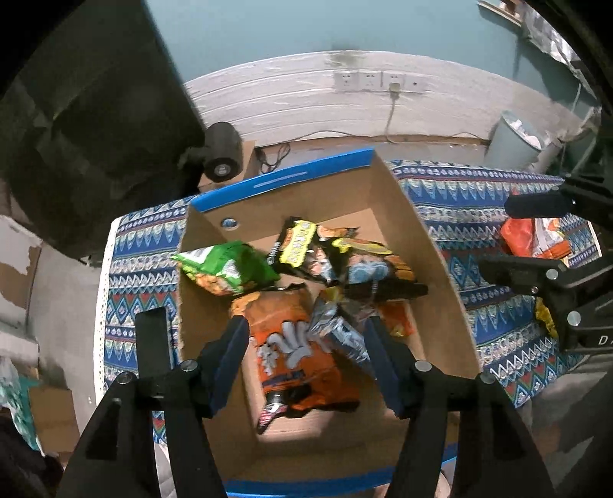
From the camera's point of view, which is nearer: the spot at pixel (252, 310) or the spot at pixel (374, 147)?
spot at pixel (252, 310)

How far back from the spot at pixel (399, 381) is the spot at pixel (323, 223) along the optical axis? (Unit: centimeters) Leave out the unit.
26.0

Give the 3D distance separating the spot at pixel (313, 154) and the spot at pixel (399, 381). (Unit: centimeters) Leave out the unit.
92.8

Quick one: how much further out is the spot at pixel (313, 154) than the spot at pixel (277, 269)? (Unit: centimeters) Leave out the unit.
58.7

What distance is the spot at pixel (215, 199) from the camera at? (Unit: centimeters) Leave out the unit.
25.4

